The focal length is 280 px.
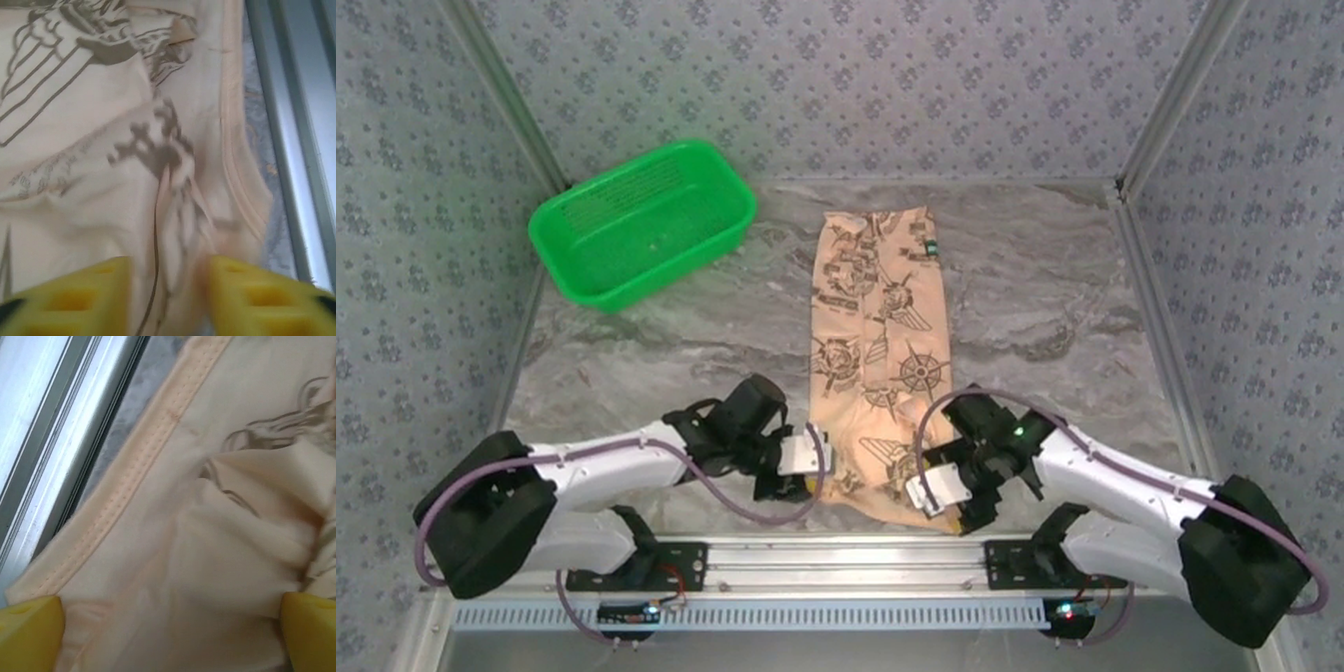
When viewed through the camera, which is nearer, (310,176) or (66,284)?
(66,284)

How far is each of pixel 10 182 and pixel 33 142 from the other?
0.023 meters

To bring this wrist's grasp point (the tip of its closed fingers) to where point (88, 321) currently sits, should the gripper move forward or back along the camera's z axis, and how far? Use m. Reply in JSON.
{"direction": "back", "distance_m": 0.037}

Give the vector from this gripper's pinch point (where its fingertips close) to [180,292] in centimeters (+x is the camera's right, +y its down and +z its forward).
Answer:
(0.5, 1.4, 1.5)

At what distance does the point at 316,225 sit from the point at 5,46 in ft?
0.649

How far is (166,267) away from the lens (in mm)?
109

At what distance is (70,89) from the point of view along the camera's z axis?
15.1cm

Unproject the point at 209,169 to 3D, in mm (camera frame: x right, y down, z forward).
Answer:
(21, 1, 143)

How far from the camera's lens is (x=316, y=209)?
14.0 centimetres

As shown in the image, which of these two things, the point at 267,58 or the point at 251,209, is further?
the point at 267,58

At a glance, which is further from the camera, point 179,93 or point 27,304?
point 179,93

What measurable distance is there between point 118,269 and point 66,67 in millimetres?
121

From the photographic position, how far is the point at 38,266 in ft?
0.404

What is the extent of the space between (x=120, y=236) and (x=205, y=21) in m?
0.143

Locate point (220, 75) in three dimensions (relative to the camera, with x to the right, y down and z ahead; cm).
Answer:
(3.1, -5.4, 16.1)

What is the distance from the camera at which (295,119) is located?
0.510 feet

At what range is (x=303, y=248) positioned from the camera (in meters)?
0.134

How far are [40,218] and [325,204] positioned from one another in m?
0.141

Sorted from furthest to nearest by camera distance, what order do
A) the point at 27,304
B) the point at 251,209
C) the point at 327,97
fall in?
1. the point at 327,97
2. the point at 251,209
3. the point at 27,304

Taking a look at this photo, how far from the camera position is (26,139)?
0.465ft

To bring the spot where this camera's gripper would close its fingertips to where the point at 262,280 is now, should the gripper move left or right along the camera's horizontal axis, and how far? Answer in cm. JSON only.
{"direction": "right", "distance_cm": 2.5}

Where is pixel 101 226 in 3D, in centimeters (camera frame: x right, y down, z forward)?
(-2.7, 2.4, 11.4)

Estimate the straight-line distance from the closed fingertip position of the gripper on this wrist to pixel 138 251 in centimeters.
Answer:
1.8

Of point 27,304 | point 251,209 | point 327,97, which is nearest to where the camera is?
point 27,304

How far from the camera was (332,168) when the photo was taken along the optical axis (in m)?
0.147

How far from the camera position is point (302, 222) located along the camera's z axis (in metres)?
0.138

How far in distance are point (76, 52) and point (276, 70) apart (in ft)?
0.386
